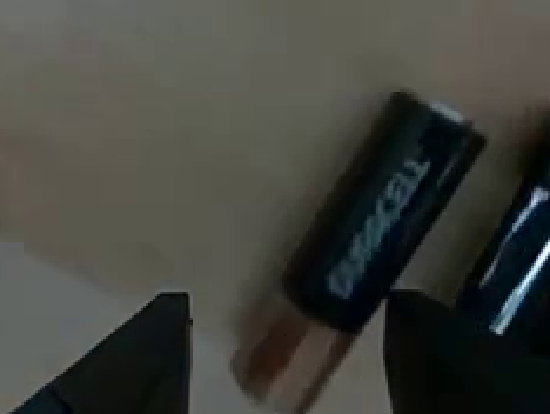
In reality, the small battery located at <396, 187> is 14 millimeters wide.
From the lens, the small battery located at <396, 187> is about 105 millimeters away.
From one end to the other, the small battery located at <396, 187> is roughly 52 millimeters.
